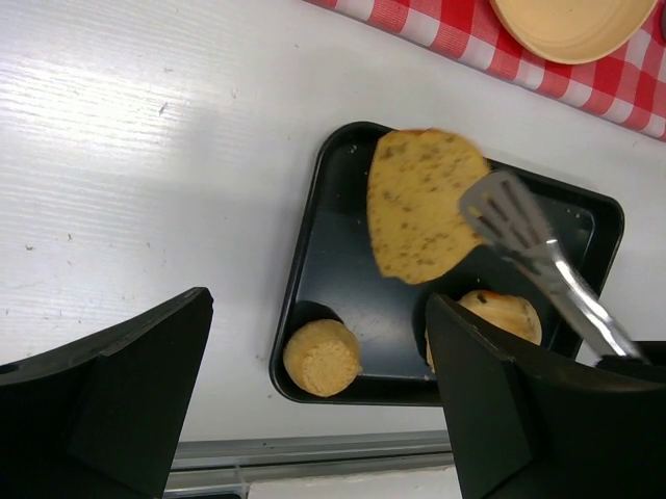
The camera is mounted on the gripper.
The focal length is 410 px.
Depth ordering question: the surface at (360, 46) in front of the surface at (452, 394) relative to the camera? Write 1 for yes and 0 for no.
0
Tell me the distance between the surface at (49, 290) and the surface at (662, 272).
Approx. 63.9 cm
Would you say the surface at (662, 272) lies more than 100 cm from where the camera is? Write 1 for yes and 0 for no.
0
In three-dimensional space, how far apart are the surface at (158, 399) and the surface at (360, 46)?
Approx. 29.2 cm
Which is nearest the camera out of the surface at (49, 290) and the surface at (158, 399)?
The surface at (158, 399)
Are the camera and the surface at (215, 172) less than 50 cm apart? Write 1 for yes and 0 for no.
1
Estimate the distance from the camera to the surface at (145, 164).
Approx. 28.6 cm
How far is the surface at (215, 172) to the surface at (145, 164)?
Approx. 4.8 cm
